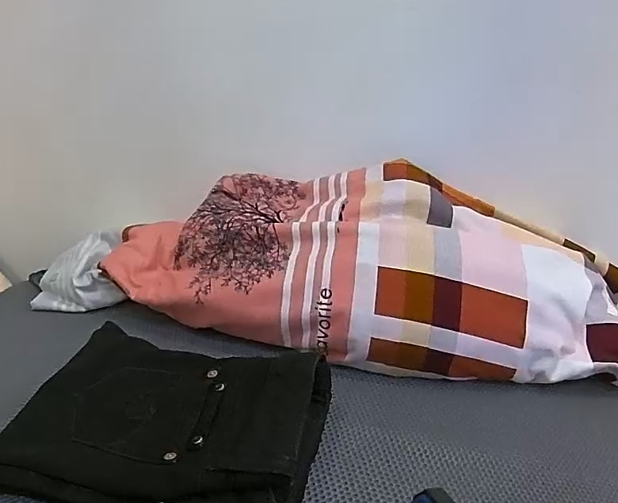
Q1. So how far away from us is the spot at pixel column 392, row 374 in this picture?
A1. 497mm

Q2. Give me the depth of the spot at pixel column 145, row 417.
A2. 358mm

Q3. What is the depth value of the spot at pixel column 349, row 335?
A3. 485mm

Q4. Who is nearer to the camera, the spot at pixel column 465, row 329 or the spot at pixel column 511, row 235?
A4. the spot at pixel column 465, row 329

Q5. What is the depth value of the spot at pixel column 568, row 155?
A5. 572mm

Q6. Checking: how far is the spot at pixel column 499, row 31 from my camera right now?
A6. 549mm

